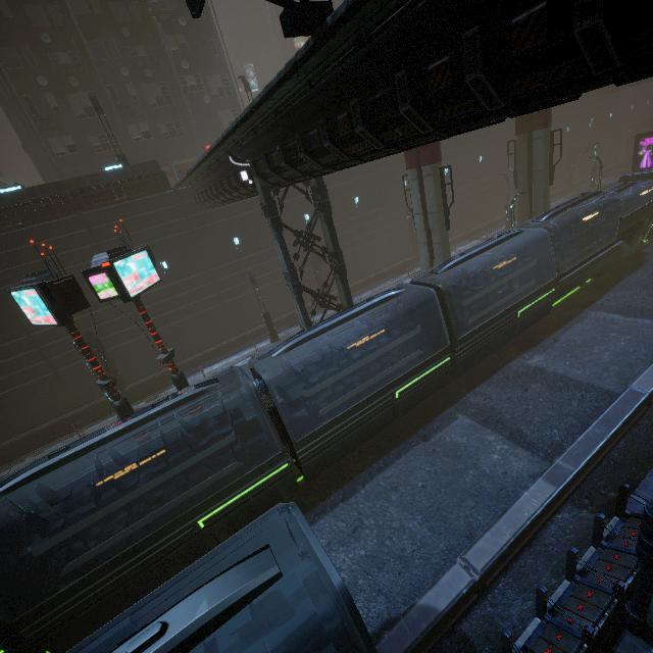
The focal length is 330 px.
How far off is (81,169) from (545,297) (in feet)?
123

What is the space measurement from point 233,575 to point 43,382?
24.5m

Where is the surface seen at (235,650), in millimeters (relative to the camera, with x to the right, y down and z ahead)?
(-1569, 5566, 5609)

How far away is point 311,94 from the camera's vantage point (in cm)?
726

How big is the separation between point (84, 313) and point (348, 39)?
79.2 feet

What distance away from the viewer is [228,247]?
26.0m

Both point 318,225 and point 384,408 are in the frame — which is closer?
point 384,408

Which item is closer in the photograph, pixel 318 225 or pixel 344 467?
pixel 344 467

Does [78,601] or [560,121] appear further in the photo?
[560,121]

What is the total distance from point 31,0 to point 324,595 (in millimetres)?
42452

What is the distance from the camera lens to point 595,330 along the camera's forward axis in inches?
701

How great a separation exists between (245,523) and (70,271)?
65.2 feet

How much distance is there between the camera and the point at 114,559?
9.20 metres

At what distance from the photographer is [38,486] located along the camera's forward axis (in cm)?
960

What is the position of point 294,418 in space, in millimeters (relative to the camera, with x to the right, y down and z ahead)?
(-1357, 3898, 13781)

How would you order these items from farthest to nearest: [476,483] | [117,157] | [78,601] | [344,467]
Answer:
[117,157], [344,467], [476,483], [78,601]

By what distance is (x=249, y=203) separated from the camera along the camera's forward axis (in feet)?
84.6

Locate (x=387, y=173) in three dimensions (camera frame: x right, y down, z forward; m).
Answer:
(5.85, -14.71, 31.48)

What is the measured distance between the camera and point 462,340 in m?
14.8

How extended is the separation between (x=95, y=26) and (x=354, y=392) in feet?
117

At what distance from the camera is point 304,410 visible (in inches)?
555

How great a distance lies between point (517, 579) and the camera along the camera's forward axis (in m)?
8.87

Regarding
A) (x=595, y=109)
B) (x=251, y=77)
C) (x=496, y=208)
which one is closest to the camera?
(x=496, y=208)
